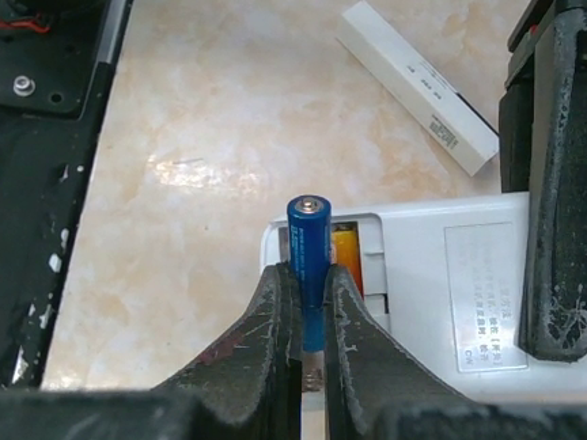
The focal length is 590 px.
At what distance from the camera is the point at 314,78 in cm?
43.4

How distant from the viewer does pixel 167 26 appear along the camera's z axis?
0.434 meters

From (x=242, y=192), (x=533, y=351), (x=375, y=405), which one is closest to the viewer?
(x=375, y=405)

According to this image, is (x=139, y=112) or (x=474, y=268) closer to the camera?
(x=474, y=268)

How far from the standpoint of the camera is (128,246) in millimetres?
373

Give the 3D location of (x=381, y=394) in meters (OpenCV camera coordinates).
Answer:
(0.011, 0.022, 0.076)

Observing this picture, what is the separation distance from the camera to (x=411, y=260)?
154mm

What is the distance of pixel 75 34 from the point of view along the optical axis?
0.409 m

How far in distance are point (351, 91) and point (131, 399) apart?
1.365 feet

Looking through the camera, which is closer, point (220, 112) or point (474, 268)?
point (474, 268)

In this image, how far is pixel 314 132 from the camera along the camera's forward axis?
1.372ft

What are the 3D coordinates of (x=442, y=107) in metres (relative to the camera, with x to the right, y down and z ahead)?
(0.105, -0.079, 0.405)

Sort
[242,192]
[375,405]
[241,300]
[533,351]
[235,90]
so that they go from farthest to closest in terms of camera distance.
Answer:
[235,90] → [242,192] → [241,300] → [533,351] → [375,405]

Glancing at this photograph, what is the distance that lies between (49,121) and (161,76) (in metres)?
0.080

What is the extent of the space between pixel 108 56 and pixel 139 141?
0.071 m

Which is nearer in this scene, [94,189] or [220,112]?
[94,189]

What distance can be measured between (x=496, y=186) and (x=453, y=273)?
0.291 meters

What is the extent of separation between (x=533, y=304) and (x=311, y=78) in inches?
12.74

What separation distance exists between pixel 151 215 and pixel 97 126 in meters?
0.075

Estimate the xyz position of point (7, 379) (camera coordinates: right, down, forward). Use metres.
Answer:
(-0.158, 0.088, 0.337)

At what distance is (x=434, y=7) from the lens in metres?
0.474

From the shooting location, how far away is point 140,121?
40.4 cm

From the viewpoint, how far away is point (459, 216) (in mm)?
153
